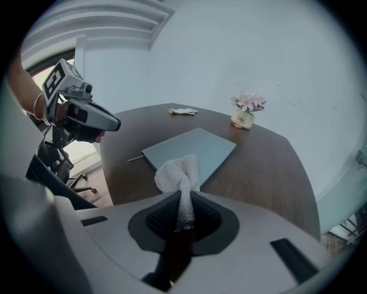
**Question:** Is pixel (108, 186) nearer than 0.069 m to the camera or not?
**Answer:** no

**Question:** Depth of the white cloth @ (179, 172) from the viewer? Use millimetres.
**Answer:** 129 mm from the camera.

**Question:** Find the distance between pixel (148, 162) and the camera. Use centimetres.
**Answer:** That's 18.8 cm.

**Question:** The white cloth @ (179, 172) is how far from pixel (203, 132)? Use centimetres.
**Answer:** That's roughly 21.2 cm.

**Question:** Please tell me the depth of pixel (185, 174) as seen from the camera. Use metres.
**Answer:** Roughly 0.129 m from the viewpoint.

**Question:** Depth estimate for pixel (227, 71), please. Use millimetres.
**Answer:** I'd estimate 515 mm.

